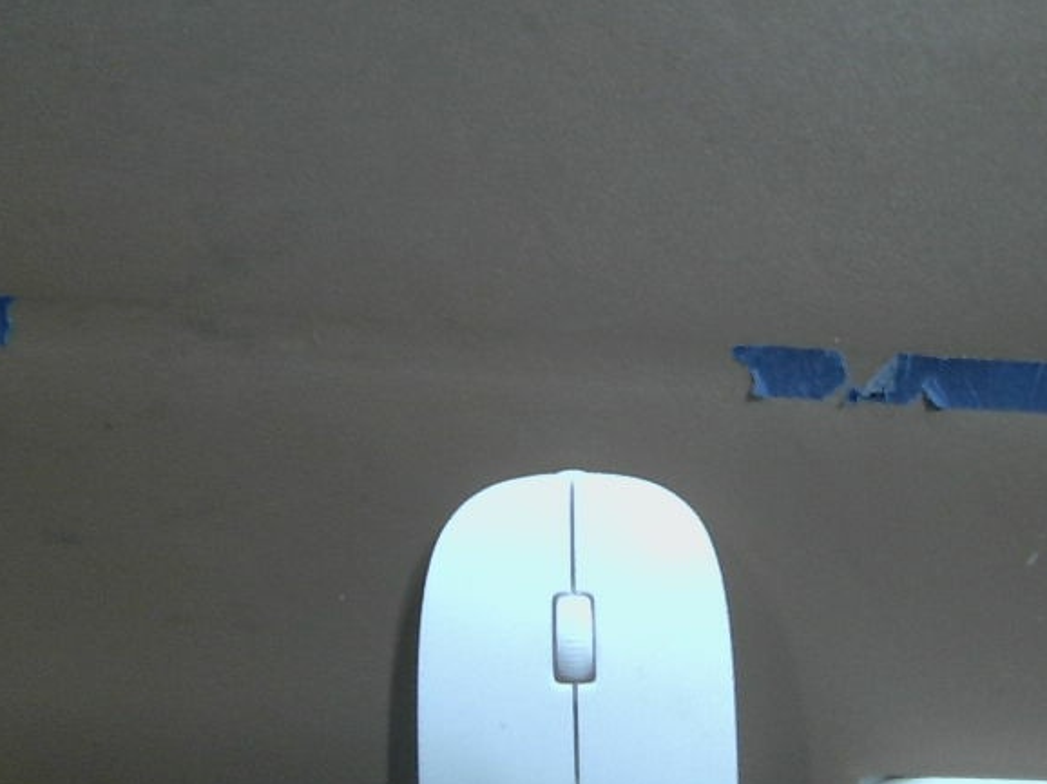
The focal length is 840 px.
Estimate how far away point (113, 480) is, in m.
0.169
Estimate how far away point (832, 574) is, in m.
0.167
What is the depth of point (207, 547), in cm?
17.0
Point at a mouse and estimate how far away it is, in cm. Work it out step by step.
Pixel: (576, 672)
Endpoints: (419, 639), (729, 639)
Span in pixels = 729 − 419 = 310 px
Physical span ≈ 5.5 cm
Depth = focal length × physical span / span in pixels = 840 × 5.5 / 310 = 14.9 cm
